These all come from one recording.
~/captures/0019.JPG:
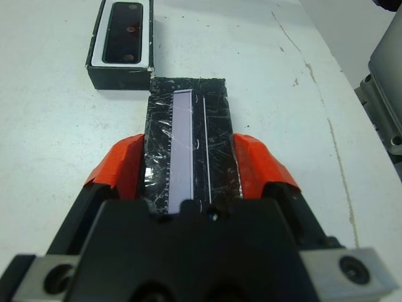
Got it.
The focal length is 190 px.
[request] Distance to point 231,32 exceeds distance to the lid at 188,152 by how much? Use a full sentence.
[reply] Seen from the camera, point 231,32 lies further off than the lid at 188,152 by about 9.3cm.
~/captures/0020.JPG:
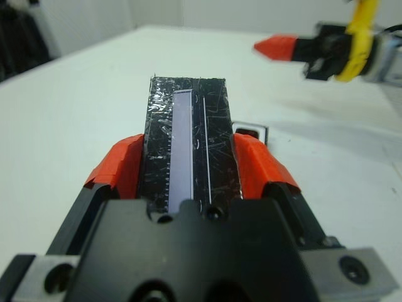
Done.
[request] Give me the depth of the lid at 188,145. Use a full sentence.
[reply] Along the camera's viewing axis, the lid at 188,145 is 11.5cm out.
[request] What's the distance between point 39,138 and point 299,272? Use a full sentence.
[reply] Point 299,272 lies at a distance from point 39,138 of about 35.5cm.
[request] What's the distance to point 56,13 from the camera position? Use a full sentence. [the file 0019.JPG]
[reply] From where the picture was taken, point 56,13 is about 20.1cm away.
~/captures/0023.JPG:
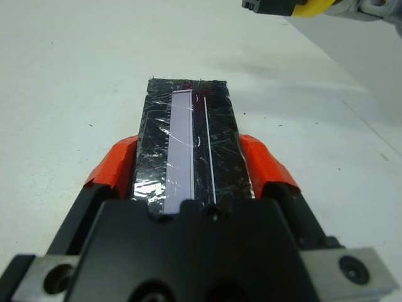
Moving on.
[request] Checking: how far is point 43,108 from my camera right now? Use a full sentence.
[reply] Point 43,108 sits 14.3cm from the camera.
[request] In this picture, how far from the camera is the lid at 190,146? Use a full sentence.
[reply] The lid at 190,146 sits 10.6cm from the camera.
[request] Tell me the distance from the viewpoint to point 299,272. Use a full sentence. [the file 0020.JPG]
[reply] Point 299,272 is at a depth of 4.3cm.
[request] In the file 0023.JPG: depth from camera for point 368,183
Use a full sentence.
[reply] The estimated depth of point 368,183 from the camera is 12.5cm.
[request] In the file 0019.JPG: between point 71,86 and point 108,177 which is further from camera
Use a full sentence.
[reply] Between point 71,86 and point 108,177, the greater distance from the camera belongs to point 71,86.
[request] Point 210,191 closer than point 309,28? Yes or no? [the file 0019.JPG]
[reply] yes
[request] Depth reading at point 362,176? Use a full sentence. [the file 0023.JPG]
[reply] The z-distance from the camera to point 362,176 is 12.8cm.
